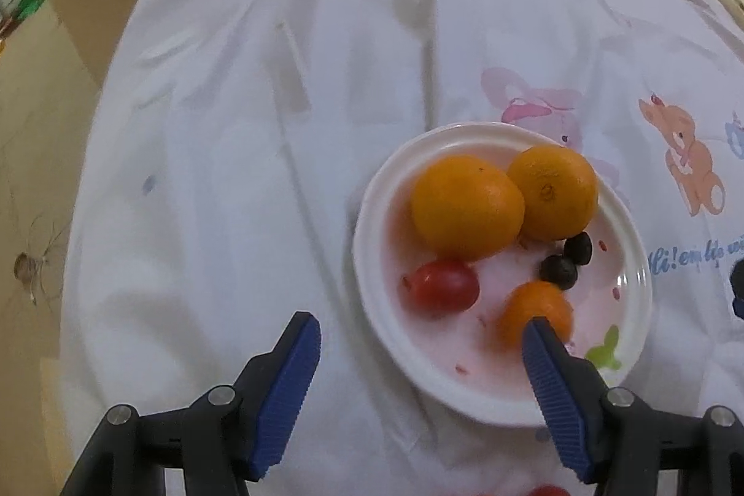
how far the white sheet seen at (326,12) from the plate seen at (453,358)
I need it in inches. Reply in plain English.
Straight-line distance, the white sheet seen at (326,12) to the plate seen at (453,358): 11.3 inches.

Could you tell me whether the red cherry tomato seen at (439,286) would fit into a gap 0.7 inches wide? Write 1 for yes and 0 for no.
0

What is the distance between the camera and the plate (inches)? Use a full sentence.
The distance between the lens and the plate is 7.8 inches.

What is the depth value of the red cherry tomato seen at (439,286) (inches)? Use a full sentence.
The red cherry tomato seen at (439,286) is at a depth of 7.8 inches.

